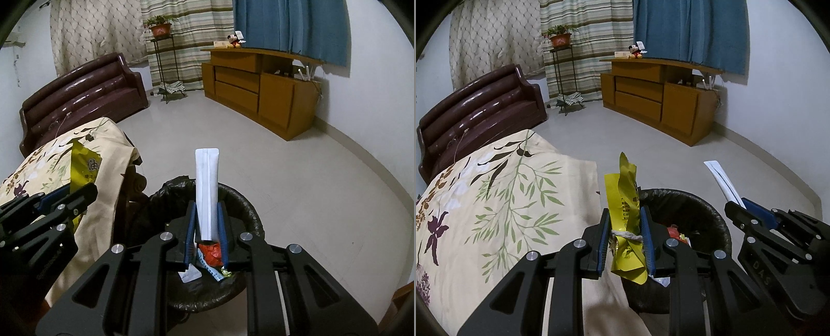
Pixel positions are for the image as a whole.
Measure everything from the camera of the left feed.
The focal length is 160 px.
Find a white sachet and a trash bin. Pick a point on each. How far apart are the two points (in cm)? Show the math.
White sachet: at (207, 191), depth ≈ 12.4 cm
Trash bin: at (240, 207), depth ≈ 26.7 cm
Offset across the image ≈ 7.7 cm
Depth offset = 26.7 − 12.4 = 14.3 cm
Distance = √(offset across the image² + depth offset²) = √(7.7² + 14.3²) = 16.2 cm
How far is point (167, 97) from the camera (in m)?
2.208
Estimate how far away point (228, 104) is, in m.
1.664
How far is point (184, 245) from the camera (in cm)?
7.4
